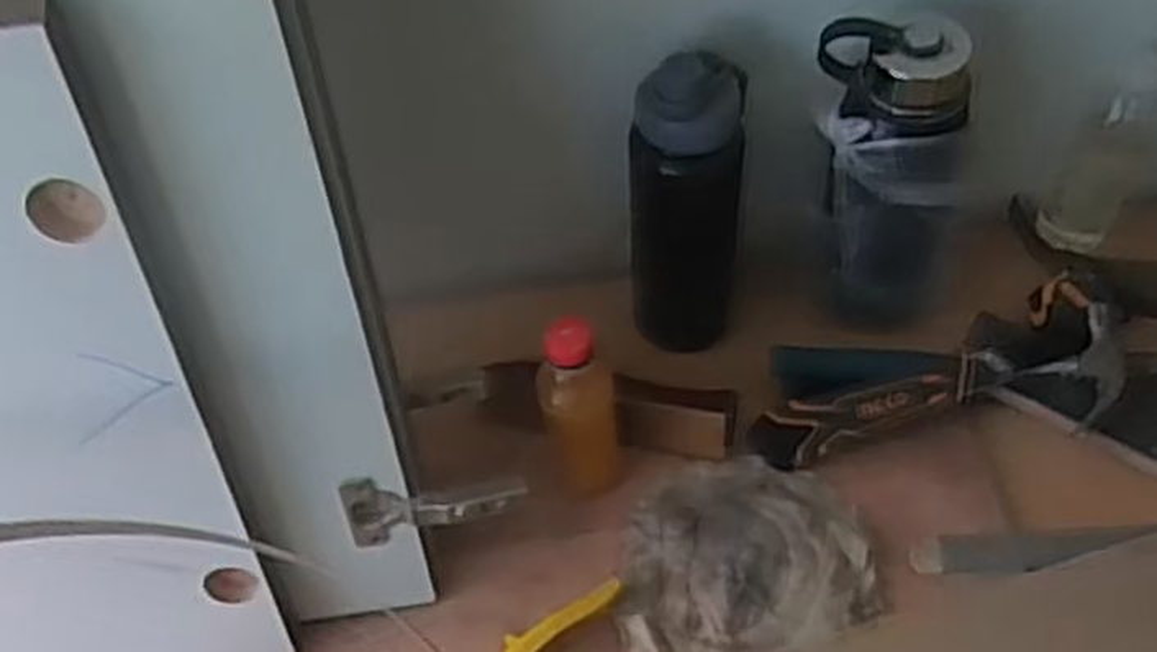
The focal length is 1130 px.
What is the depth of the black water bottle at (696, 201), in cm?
81.8
